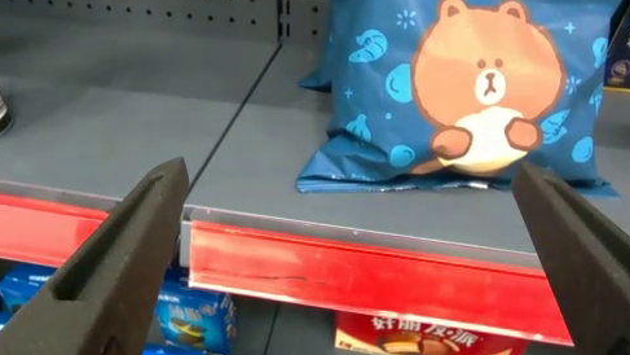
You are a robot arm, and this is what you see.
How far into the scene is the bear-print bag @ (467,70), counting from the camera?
8.7 in or so.
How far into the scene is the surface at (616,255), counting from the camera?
3.4 in or so.
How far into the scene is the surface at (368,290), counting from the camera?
9.3 in or so.
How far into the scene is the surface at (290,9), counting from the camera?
17.3 in or so.
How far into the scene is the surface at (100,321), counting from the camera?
2.8 in or so.
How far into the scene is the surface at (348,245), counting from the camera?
9.2 in or so.
